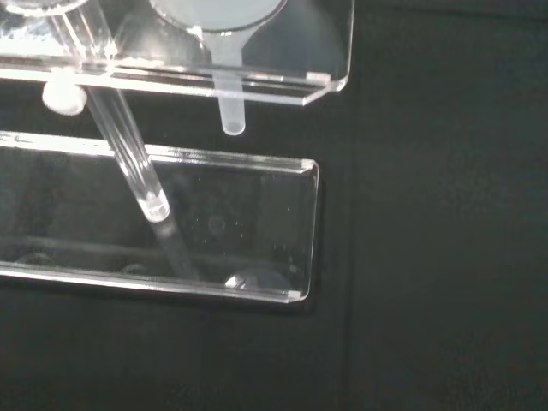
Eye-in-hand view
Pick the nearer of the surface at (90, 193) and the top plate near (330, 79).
the top plate near (330, 79)
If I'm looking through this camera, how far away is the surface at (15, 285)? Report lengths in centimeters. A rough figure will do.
approximately 31 centimeters
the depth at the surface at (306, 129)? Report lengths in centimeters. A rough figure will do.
approximately 37 centimeters
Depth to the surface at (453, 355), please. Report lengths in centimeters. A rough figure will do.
approximately 30 centimeters
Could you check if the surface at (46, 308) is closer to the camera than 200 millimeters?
no
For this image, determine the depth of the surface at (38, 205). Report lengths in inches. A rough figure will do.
approximately 13 inches
